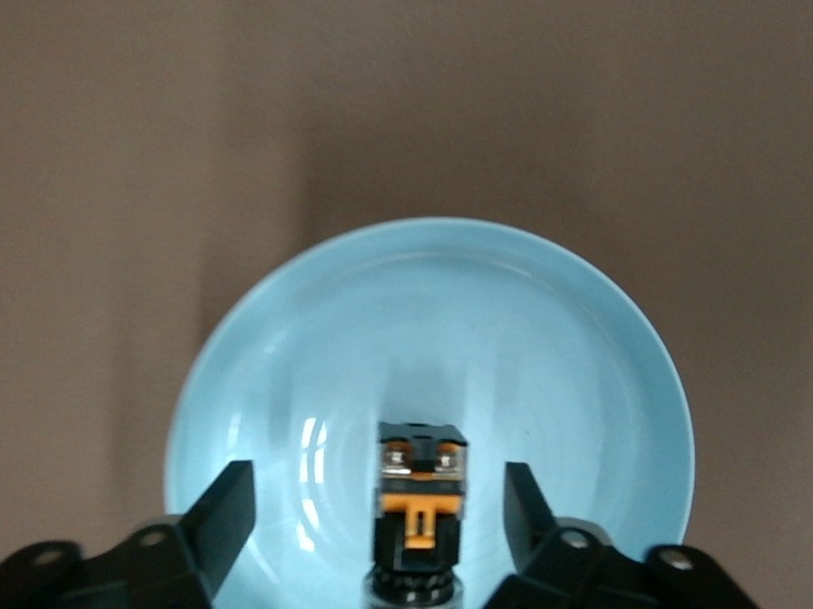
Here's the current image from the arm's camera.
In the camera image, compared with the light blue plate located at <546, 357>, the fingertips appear lower.
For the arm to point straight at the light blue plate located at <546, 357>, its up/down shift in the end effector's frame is 43 millimeters up.
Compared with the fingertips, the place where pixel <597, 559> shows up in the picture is lower.
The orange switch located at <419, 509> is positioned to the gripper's right.
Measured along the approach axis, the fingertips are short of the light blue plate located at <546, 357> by 23 millimeters.
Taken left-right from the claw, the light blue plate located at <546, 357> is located 61 millimeters to the right.
